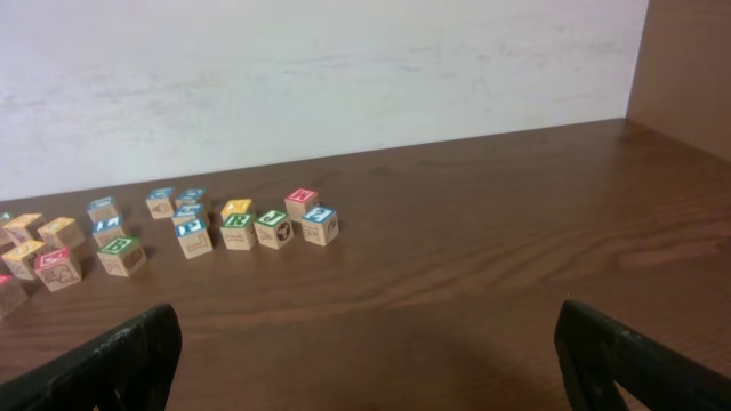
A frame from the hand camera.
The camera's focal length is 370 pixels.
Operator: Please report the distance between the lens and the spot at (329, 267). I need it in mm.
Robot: 373 millimeters from the camera.
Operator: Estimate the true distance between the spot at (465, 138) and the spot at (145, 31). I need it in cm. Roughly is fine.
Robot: About 51 centimeters, straight-line.
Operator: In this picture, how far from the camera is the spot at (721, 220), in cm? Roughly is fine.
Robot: I'd say 38 centimeters.
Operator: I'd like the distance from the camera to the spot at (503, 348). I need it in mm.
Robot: 275 millimeters or so.
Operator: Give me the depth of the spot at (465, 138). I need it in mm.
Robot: Looks like 635 millimeters.
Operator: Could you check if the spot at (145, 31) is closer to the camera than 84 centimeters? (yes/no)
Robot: yes
